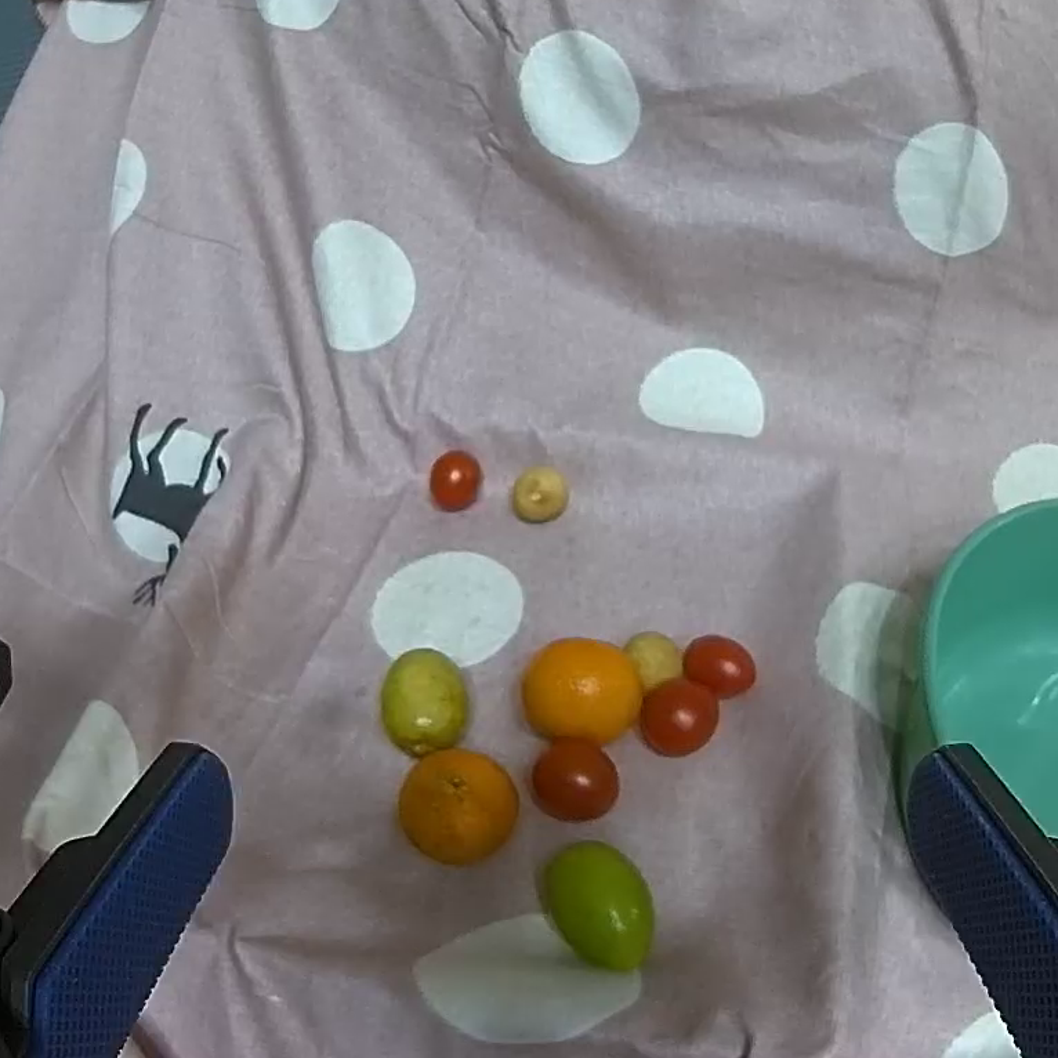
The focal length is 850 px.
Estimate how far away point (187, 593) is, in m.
0.341
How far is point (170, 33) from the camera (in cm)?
42.1
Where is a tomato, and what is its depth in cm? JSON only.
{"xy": [571, 779], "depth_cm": 28.7}
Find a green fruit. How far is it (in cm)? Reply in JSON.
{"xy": [593, 891], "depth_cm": 24.9}
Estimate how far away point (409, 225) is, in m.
0.443
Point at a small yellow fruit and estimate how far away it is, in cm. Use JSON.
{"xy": [655, 655], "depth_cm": 32.9}
